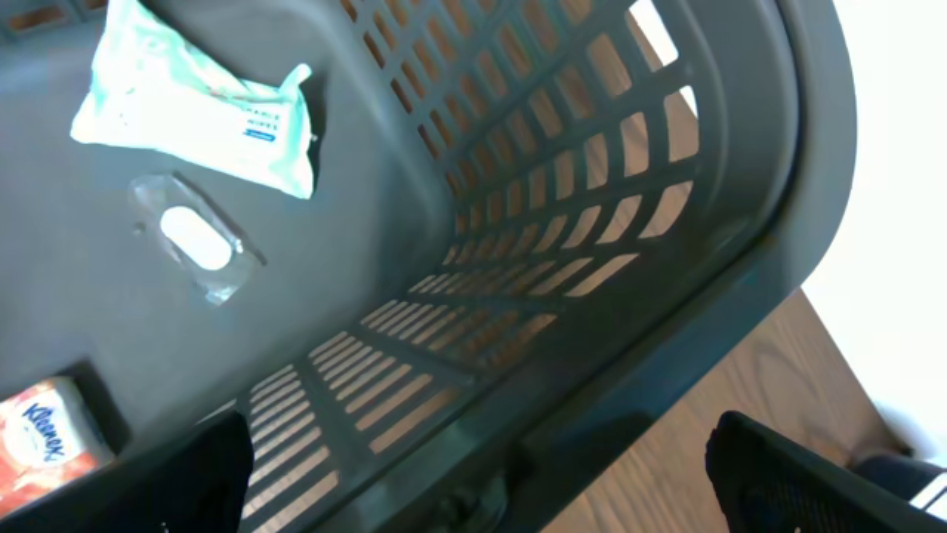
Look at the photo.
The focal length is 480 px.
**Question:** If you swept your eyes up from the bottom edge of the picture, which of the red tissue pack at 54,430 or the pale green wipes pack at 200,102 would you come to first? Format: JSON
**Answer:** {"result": "the red tissue pack"}

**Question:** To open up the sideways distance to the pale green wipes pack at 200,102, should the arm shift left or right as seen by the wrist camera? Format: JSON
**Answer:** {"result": "right"}

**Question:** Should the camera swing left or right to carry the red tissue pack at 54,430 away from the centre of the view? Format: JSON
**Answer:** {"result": "right"}

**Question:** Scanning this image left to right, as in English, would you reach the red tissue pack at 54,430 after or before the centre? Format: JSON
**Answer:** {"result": "before"}

